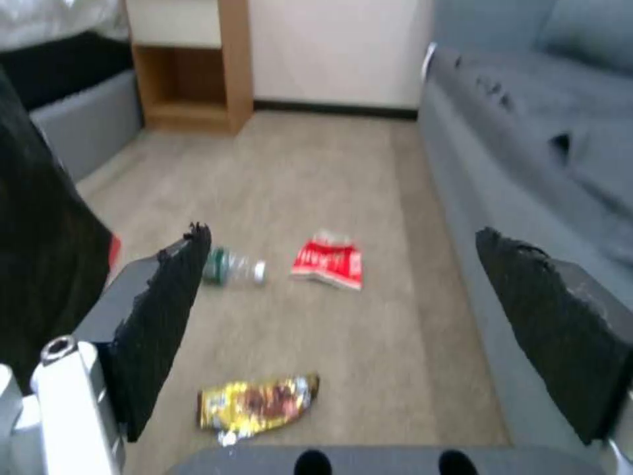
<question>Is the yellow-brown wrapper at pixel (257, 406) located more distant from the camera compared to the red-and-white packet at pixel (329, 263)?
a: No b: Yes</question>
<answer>a</answer>
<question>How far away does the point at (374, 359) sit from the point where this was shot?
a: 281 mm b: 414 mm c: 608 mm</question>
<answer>c</answer>
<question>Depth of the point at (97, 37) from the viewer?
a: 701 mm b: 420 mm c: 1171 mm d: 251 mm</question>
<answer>c</answer>
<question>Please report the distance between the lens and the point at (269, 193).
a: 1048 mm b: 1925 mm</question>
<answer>a</answer>
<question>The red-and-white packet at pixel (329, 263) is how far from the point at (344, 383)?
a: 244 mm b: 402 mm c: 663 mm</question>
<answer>a</answer>
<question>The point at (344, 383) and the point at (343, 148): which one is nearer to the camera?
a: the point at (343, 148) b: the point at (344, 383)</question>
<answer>b</answer>
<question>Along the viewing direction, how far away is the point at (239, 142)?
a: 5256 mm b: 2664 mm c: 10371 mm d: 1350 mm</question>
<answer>d</answer>
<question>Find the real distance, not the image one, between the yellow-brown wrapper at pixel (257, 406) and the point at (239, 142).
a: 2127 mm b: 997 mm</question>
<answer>b</answer>
